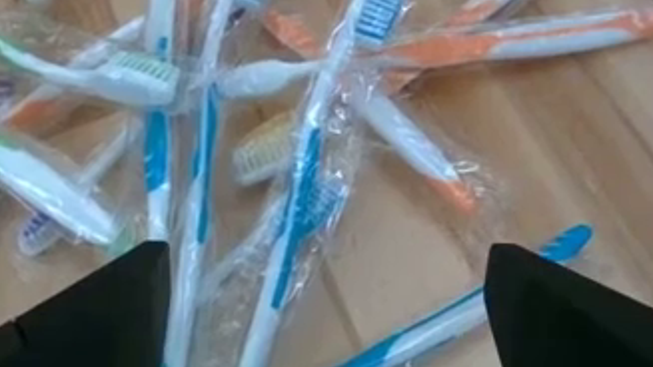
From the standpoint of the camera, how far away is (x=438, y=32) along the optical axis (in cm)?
24.9

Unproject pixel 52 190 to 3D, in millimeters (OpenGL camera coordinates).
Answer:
(-92, -2, -212)

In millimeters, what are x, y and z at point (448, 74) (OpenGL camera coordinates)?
(47, 42, -255)

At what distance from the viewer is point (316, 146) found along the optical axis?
8.57 inches

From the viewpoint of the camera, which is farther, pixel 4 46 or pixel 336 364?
pixel 4 46

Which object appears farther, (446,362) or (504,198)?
(504,198)

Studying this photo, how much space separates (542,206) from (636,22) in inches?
3.44

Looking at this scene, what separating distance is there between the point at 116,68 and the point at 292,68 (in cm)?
6.3

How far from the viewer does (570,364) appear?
0.085m

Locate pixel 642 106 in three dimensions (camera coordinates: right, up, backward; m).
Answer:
(0.115, 0.028, -0.247)

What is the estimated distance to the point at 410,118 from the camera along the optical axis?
0.784 ft

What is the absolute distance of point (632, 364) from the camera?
0.073m

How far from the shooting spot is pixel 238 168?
0.732 ft

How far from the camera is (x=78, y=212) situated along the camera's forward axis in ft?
0.687

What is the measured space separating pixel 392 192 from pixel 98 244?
102mm

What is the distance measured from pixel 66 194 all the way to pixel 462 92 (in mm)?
149

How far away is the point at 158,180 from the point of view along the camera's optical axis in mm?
212

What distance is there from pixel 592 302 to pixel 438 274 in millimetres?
136

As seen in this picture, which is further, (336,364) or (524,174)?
(524,174)

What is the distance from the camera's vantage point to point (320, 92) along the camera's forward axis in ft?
0.727

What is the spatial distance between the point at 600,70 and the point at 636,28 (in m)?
0.022
